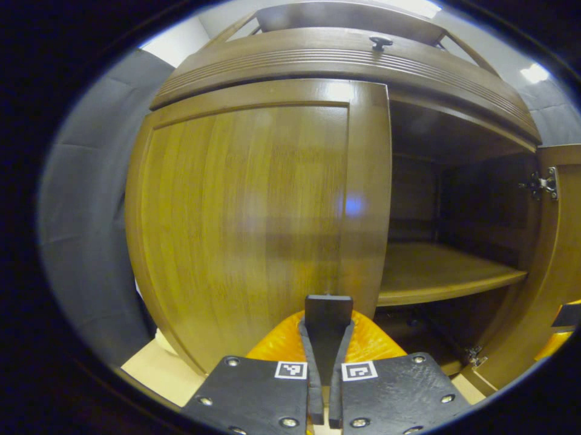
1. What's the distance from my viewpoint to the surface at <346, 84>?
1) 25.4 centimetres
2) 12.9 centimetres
2) 12.9 centimetres
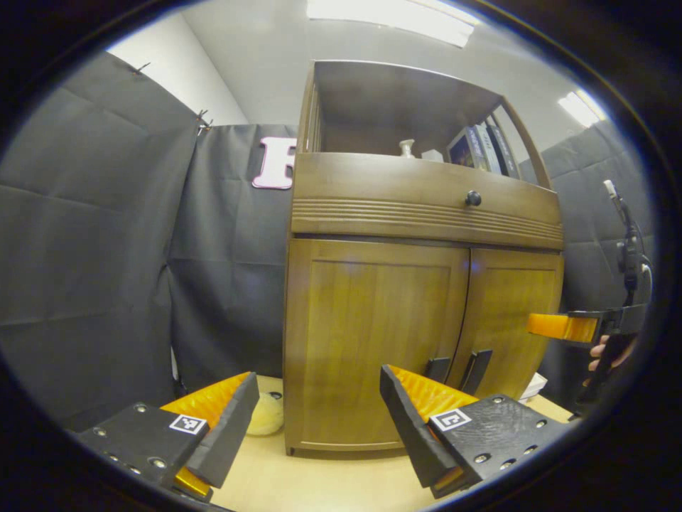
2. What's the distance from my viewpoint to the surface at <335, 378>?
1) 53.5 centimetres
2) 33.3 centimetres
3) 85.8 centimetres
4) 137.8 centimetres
2) 33.3 centimetres
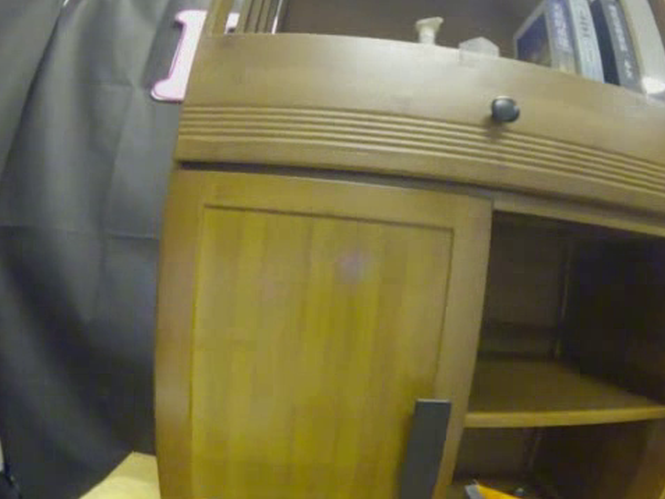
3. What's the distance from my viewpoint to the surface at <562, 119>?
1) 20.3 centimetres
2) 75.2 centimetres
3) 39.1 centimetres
3) 39.1 centimetres
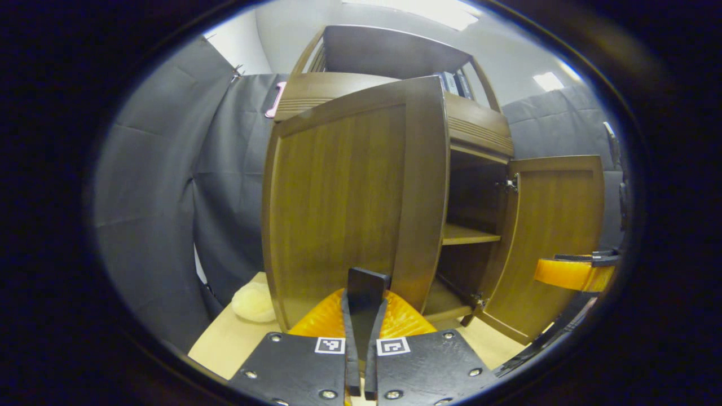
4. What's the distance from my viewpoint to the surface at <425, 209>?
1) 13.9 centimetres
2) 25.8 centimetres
1) 13.9 centimetres
